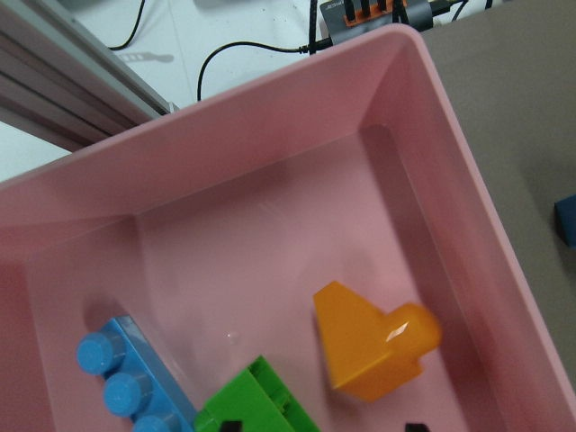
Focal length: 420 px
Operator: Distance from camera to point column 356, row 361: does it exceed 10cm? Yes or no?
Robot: yes
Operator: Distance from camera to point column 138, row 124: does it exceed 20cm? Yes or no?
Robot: yes
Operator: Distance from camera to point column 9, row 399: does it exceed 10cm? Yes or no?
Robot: yes
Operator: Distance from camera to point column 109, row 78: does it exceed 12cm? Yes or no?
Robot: yes
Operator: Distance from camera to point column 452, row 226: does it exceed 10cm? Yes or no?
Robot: yes
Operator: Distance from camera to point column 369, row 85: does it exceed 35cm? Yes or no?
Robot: no
